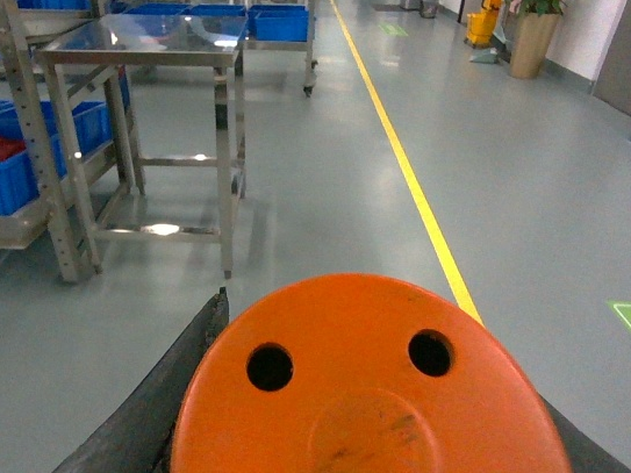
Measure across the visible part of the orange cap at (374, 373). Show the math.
Real size ≈ 5.3 cm
Edges: (195, 373), (523, 373)
Size in pixels = 523 − 195 = 328 px
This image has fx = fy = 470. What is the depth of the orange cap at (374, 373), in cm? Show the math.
Distance = focal length × real size ÷ size in pixels = 470 × 5.3 ÷ 328 = 7.6 cm
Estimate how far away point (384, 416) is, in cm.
7.0
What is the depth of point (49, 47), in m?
1.309
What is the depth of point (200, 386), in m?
0.073
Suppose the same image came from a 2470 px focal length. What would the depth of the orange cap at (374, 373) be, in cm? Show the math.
Distance = focal length × real size ÷ size in pixels = 2470 × 5.3 ÷ 328 = 39.9 cm
